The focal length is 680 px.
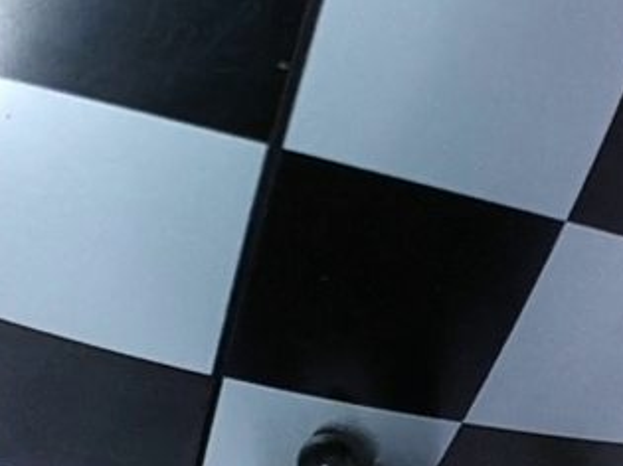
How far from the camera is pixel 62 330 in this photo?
0.08 metres

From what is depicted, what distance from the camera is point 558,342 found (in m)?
0.08

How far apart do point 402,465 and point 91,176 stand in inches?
2.21

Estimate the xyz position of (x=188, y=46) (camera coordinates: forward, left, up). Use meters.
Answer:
(0.062, 0.012, 0.018)

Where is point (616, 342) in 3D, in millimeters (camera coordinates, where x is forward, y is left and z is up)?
(79, -38, -14)

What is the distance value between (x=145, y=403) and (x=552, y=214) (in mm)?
56

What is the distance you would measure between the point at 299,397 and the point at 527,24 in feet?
0.17

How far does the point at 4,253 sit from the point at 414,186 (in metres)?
0.05

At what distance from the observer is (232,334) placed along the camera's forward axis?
0.259 ft

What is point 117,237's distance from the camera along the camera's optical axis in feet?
0.24

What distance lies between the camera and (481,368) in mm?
81

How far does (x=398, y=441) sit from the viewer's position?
0.287ft

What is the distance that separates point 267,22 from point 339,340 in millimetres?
38

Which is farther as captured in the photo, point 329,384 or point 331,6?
point 329,384

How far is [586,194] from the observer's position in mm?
69

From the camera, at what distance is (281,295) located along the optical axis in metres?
0.08

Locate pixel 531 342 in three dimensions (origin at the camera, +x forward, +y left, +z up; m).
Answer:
(0.079, -0.027, -0.014)

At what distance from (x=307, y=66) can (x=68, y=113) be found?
2.5 cm

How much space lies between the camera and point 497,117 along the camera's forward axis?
6.5 cm

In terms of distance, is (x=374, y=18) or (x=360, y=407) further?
(x=360, y=407)
